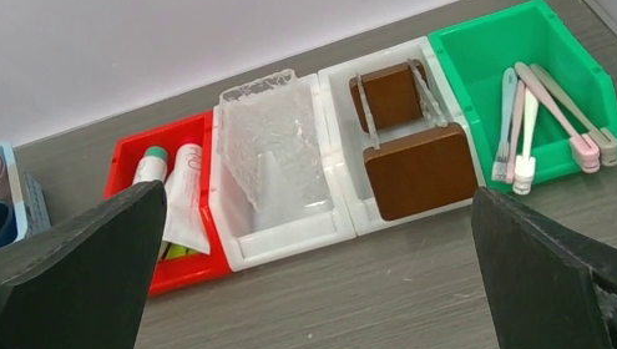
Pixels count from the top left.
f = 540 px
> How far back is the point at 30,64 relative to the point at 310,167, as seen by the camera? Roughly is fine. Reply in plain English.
by 177 millimetres
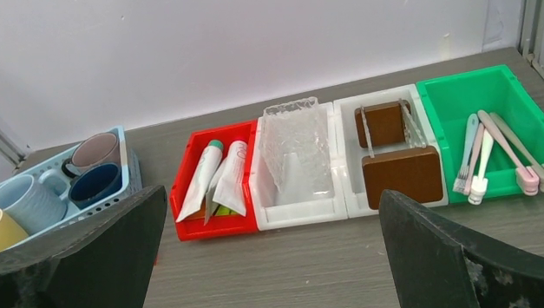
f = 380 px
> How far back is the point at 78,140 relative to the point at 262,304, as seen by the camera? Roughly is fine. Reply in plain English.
by 483 millimetres
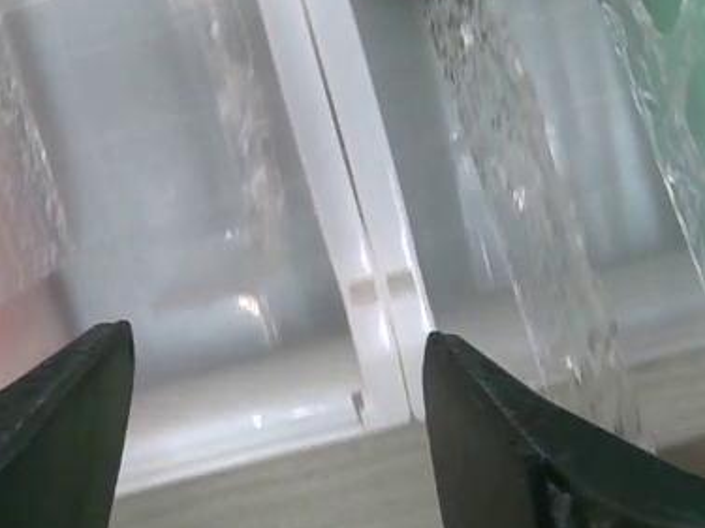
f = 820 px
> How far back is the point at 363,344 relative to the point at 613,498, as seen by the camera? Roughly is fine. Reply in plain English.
by 138 millimetres
